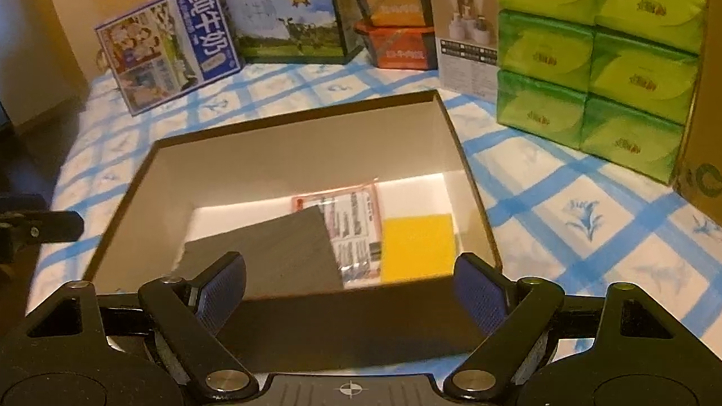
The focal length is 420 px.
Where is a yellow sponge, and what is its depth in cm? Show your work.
Pixel: (418, 245)
Edges: (382, 250), (454, 245)
Apparent span = √((454 − 382)² + (250 − 245)²) = 72 px
True span ≈ 6.7 cm
Depth = focal length × true span / apparent span = 420 × 6.7 / 72 = 39.1 cm
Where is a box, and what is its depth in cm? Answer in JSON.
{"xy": [171, 47], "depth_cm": 82.5}
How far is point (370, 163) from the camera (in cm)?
49.7
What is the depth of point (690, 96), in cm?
33.7
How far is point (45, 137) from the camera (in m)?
2.351
